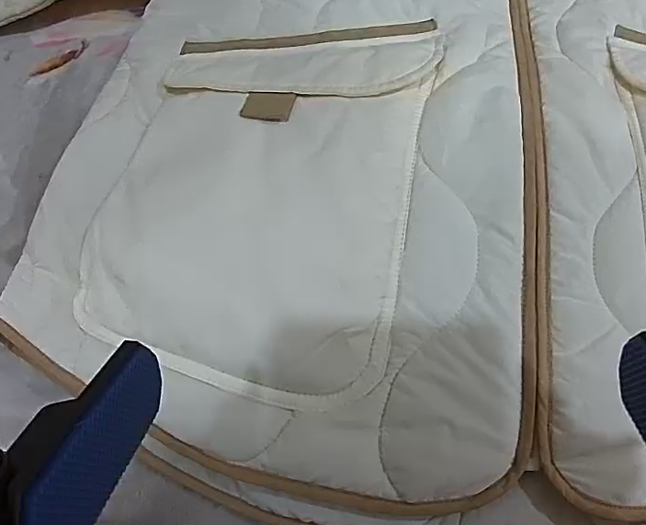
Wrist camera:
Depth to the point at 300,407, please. 21 cm
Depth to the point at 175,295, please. 24 cm
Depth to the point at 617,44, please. 26 cm
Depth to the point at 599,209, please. 22 cm
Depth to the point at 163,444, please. 22 cm
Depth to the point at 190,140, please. 27 cm
